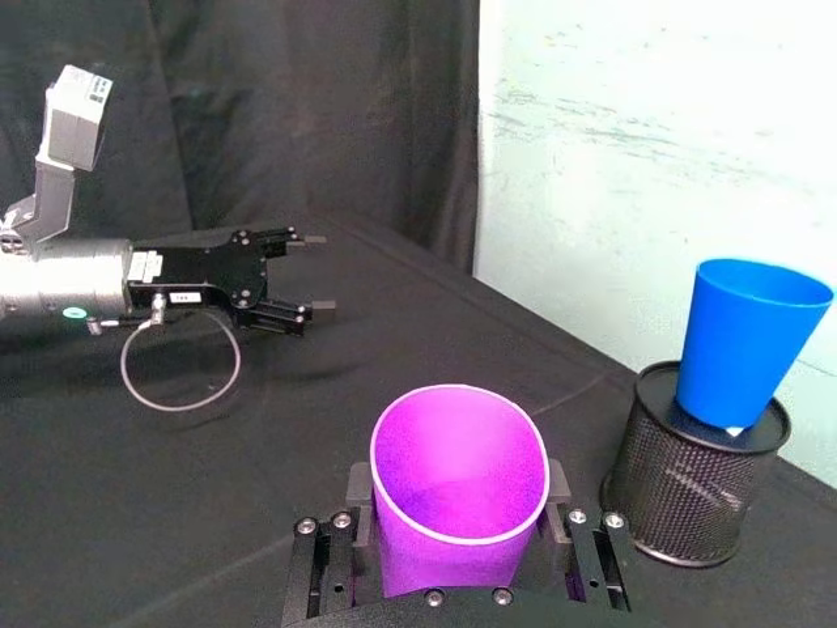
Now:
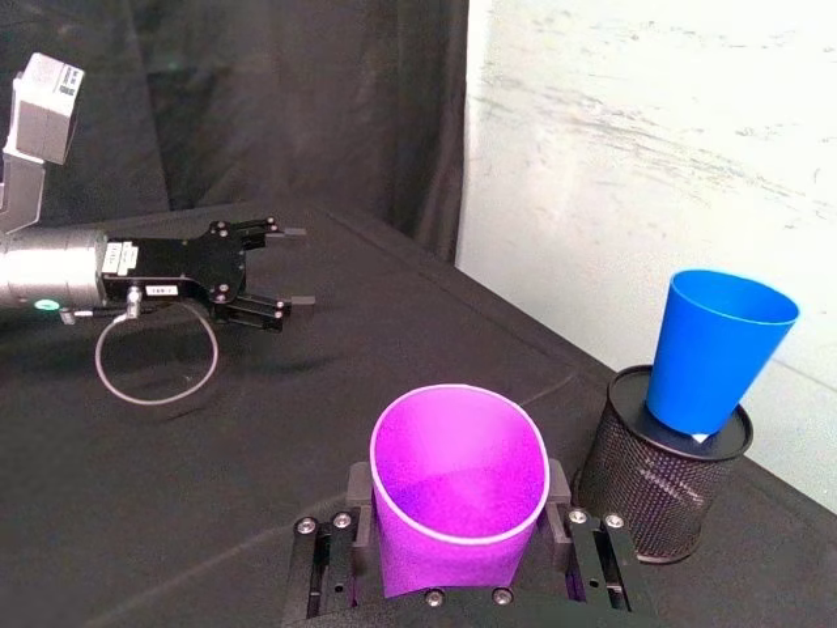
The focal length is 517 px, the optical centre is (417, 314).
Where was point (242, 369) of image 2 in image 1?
[264, 377]
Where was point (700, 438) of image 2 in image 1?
[734, 432]
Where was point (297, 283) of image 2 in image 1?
[318, 290]
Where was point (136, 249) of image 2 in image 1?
[161, 257]
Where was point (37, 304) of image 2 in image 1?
[65, 312]
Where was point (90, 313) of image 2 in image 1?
[117, 322]
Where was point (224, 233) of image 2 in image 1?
[245, 241]
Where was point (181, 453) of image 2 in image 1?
[203, 460]
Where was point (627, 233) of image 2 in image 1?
[647, 240]
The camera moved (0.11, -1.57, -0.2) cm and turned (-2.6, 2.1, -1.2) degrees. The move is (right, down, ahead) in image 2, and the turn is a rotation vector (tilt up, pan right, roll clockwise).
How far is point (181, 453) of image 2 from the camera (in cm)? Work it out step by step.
In image 1: (203, 460)
Lens distortion: small
With the camera's turn undone = (203, 460) rotated by (2.6, -2.1, 1.2) degrees = (180, 432)
Disparity in y = 432 - 453 = -21 px
Pixels from centre = 432 - 314 = 118 px
Depth = (focal length × move down - pixels from centre × move ahead) / disparity = (517 × (-1.57) - 118 × (-0.2)) / (-21) = (-811.69 - (-23.6)) / (-21) = -788.09 / (-21) = 37.5 cm
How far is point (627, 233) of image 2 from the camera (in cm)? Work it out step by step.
In image 1: (647, 240)
Lens distortion: small
With the camera's turn undone = (647, 240) rotated by (2.6, -2.1, 1.2) degrees = (628, 222)
Disparity in y = 222 - 233 = -11 px
Pixels from centre = 222 - 314 = -92 px
Depth = (focal length × move down - pixels from centre × move ahead) / disparity = (517 × (-1.57) - (-92) × (-0.2)) / (-11) = (-811.69 - 18.4) / (-11) = -830.09 / (-11) = 75.5 cm
